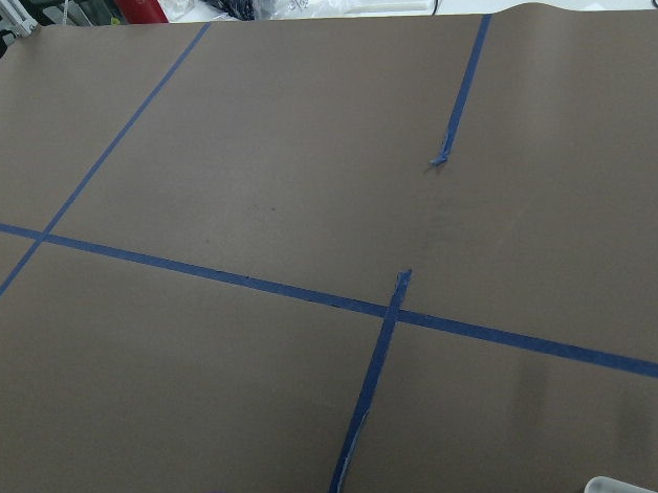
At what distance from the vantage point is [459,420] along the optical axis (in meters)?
0.323

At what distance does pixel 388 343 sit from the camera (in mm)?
366

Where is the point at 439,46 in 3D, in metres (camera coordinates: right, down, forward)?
(0.125, -0.227, 0.555)

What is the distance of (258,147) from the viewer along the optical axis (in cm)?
53.2

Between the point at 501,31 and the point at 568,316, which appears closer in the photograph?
the point at 568,316

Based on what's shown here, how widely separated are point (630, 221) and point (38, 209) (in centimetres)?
60.2

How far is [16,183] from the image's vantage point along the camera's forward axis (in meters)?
0.608

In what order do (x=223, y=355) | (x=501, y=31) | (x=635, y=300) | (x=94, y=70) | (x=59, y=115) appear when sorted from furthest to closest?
(x=94, y=70)
(x=59, y=115)
(x=501, y=31)
(x=223, y=355)
(x=635, y=300)

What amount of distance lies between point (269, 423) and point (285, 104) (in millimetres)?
361

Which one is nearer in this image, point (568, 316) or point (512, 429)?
point (512, 429)

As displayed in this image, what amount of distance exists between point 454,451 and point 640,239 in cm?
21.1

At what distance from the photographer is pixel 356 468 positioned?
321mm

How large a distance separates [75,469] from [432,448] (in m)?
0.270

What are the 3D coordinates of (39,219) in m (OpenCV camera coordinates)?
(-0.331, -0.031, 0.556)

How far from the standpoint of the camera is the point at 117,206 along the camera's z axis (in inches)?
21.03

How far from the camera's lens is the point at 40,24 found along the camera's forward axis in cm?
86.2

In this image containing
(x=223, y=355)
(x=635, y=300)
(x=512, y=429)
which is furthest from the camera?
(x=223, y=355)

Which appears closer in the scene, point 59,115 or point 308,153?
point 308,153

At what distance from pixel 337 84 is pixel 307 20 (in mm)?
159

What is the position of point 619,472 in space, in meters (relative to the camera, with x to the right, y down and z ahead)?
(0.171, 0.133, 0.284)

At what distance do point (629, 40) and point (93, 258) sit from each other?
1.912 ft

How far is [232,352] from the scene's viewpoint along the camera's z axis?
0.395 m

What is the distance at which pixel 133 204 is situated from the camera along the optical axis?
529 millimetres
